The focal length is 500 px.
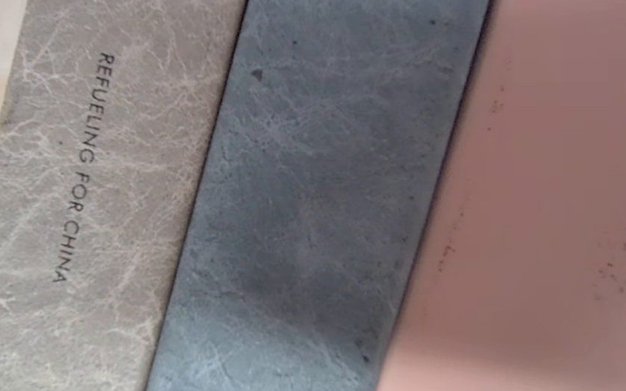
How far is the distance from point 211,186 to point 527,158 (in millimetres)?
94

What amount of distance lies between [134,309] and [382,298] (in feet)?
0.25

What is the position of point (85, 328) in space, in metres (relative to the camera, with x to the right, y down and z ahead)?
(-0.073, 0.040, 0.150)

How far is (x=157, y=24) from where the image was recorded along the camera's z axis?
15.2 cm

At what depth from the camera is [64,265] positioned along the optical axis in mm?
151

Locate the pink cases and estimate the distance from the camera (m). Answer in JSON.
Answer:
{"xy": [581, 205], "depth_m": 0.157}

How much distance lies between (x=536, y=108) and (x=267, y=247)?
0.09m

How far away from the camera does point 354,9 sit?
15.3 cm

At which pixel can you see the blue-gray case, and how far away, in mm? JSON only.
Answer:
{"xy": [310, 205], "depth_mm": 151}

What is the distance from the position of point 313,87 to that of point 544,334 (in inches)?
3.79

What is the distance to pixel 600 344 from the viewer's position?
155 mm

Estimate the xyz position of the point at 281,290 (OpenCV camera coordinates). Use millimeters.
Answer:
(-10, 27, 152)

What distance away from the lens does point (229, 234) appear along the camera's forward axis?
15.1 centimetres

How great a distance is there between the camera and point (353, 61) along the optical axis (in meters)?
0.15

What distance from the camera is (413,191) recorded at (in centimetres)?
15.3

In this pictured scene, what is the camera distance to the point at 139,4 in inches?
6.02
